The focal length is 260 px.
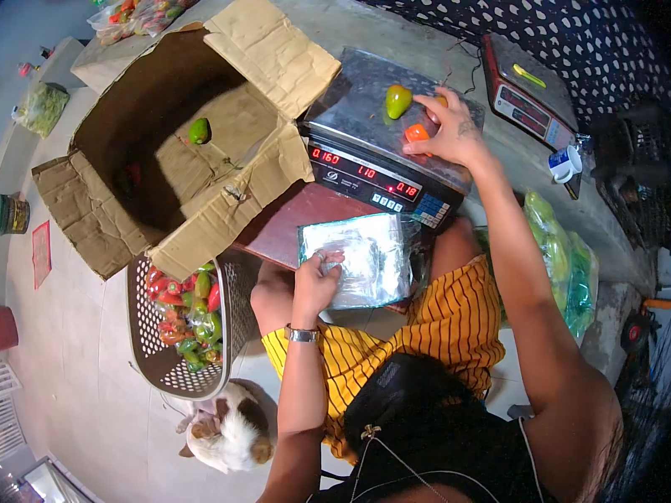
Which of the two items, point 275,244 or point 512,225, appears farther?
point 275,244

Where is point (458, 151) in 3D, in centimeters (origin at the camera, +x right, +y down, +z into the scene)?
(18.7, -14.7, 33.6)

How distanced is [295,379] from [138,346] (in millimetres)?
497

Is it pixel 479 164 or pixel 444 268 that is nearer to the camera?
pixel 479 164

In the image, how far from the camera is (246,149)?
0.515 meters

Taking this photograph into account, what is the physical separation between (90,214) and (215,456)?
2.700ft

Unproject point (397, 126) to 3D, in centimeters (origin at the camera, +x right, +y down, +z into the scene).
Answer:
(12.0, -23.0, 43.3)

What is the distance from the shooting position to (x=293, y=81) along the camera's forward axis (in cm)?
34.5

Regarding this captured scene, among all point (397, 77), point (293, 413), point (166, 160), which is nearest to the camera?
point (293, 413)

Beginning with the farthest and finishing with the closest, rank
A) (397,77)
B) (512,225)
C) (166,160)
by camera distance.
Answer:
(166,160) > (397,77) > (512,225)

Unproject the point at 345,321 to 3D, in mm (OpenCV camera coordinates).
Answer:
(42, 284, 1027)

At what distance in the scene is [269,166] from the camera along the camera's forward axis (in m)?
0.392

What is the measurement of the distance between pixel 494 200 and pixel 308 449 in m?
0.454

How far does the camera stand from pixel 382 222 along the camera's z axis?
20.38 inches

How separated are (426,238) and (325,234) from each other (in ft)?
0.693

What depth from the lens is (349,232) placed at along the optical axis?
0.522 m

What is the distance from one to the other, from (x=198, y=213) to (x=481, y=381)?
1.942ft

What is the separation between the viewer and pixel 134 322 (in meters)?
0.532

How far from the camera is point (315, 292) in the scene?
434 mm

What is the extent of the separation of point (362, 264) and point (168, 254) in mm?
362

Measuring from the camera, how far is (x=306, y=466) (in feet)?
0.924

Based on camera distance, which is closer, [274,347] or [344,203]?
[274,347]

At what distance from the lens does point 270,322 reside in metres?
0.466
